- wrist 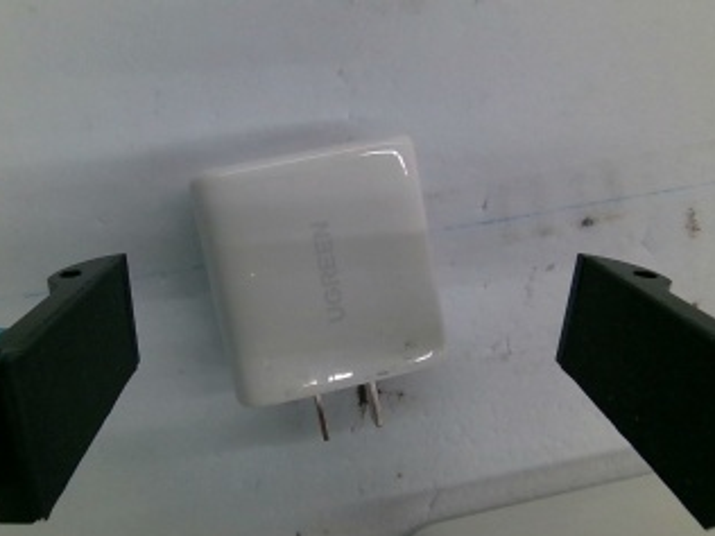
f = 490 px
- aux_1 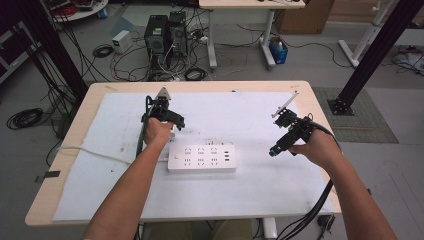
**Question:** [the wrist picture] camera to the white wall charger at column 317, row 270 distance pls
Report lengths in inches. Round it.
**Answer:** 4 inches

